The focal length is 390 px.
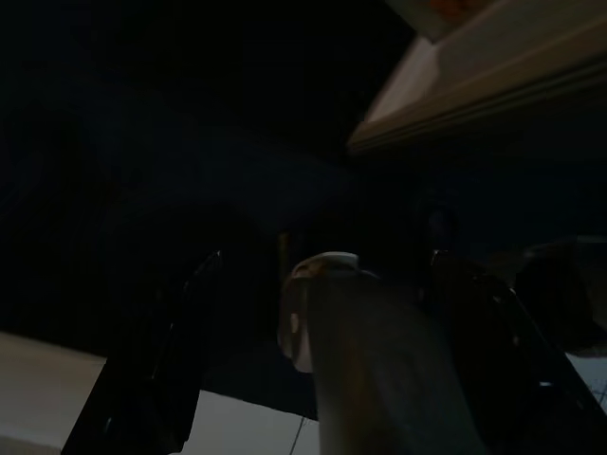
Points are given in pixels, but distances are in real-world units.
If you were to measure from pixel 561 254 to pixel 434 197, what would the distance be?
1.037 ft

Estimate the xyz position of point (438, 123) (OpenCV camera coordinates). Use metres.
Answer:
(0.099, -0.077, 0.289)

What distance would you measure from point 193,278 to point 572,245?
1.165 ft

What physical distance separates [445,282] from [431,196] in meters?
0.569

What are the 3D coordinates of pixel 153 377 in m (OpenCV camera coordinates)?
(-0.027, 0.027, 0.068)

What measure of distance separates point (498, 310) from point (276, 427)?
63.2 cm

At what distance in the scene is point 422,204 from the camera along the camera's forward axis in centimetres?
64.4

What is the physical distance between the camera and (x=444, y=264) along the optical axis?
106mm

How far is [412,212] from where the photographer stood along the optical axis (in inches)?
25.32

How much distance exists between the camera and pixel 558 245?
352mm

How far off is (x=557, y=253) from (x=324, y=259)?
208 mm

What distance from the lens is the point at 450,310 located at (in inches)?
3.95

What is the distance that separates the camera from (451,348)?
99 millimetres

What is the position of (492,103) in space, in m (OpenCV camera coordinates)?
(0.109, -0.072, 0.225)

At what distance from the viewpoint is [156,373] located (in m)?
0.069

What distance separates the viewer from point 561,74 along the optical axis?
0.556 ft

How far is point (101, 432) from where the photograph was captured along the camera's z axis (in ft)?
0.200

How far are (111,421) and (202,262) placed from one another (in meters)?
0.042
